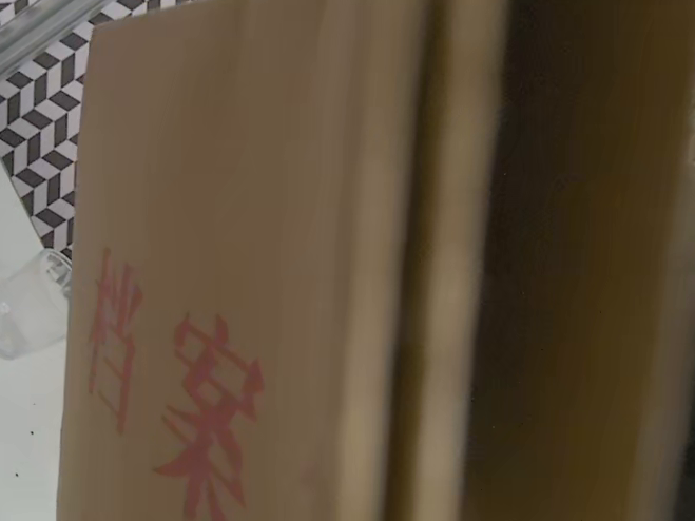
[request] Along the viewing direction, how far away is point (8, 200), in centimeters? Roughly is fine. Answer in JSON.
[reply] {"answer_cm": 70}
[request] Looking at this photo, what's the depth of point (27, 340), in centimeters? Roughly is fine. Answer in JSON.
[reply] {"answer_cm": 59}
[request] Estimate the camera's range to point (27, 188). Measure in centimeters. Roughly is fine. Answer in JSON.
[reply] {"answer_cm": 78}
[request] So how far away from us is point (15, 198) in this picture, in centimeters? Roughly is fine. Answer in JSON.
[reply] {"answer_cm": 71}
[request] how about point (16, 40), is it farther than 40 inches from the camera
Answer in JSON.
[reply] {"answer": false}
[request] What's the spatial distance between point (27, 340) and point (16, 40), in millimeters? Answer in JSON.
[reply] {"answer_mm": 345}
